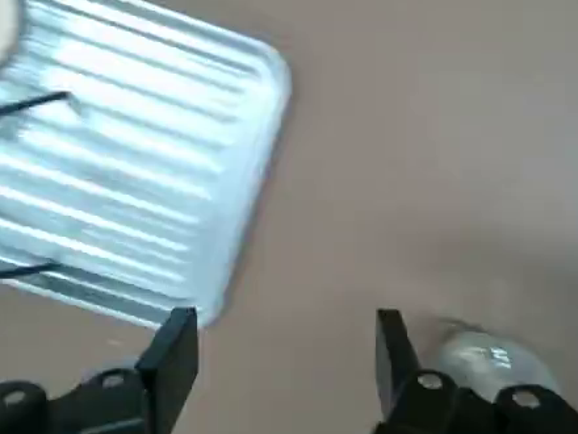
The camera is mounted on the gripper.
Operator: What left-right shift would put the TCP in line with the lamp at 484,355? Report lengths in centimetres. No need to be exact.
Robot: right 12 centimeters
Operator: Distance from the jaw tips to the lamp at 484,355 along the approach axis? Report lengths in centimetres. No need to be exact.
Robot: about 18 centimeters
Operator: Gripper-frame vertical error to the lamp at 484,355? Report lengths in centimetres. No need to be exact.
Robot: down 10 centimeters
